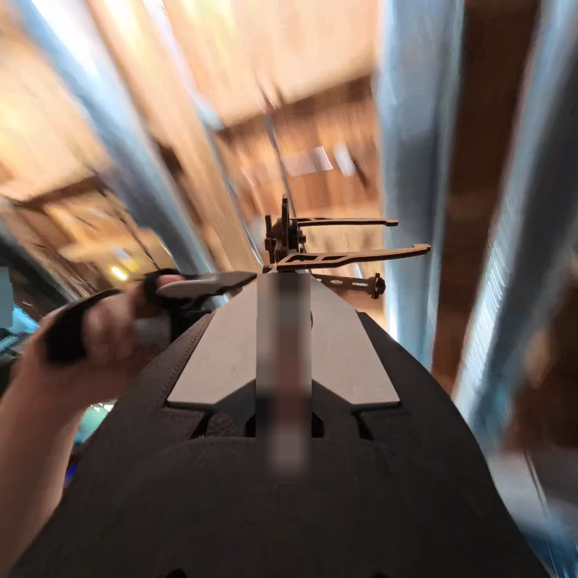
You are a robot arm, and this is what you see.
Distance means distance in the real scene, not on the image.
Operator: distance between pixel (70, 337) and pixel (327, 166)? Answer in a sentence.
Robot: Pixel (327, 166) lies at a distance from pixel (70, 337) of about 8.6 ft.
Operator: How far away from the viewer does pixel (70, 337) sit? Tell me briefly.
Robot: The depth of pixel (70, 337) is 0.6 ft.
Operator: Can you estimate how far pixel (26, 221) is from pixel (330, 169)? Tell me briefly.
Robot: As the crow flies, pixel (330, 169) to pixel (26, 221) is 18.6 ft.
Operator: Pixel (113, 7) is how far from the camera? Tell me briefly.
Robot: The camera is separated from pixel (113, 7) by 5.6 ft.
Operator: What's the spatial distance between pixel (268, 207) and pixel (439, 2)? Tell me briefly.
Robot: Between pixel (268, 207) and pixel (439, 2), the distance is 6.7 ft.
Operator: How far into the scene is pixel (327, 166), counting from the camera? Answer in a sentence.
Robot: As far as I can tell, pixel (327, 166) is 7.9 ft from the camera.
